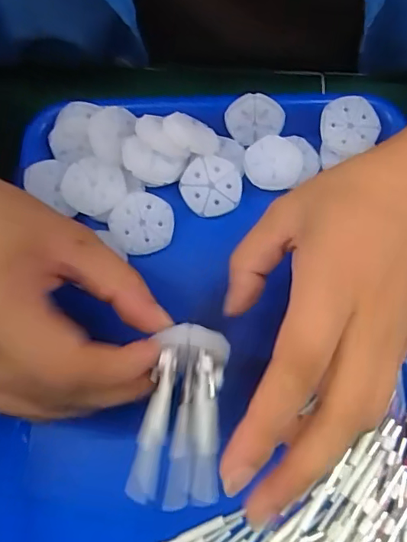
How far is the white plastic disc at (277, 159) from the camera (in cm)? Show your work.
Opposite edges: (243, 162), (304, 162)
True size ≈ 3.9 cm
Size in the image = 304 − 243 = 61 px
Focal length ≈ 510 px
Depth = focal length × true size / size in the image = 510 × 3.9 / 61 = 32.6 cm
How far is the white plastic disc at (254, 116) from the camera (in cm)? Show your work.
Opposite edges: (223, 119), (285, 119)
True size ≈ 4.0 cm
Size in the image = 285 − 223 = 62 px
Depth = focal length × true size / size in the image = 510 × 4.0 / 62 = 32.9 cm
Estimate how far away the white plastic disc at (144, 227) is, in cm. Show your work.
Opposite edges: (106, 223), (174, 223)
True size ≈ 4.3 cm
Size in the image = 174 − 106 = 68 px
Depth = focal length × true size / size in the image = 510 × 4.3 / 68 = 32.2 cm
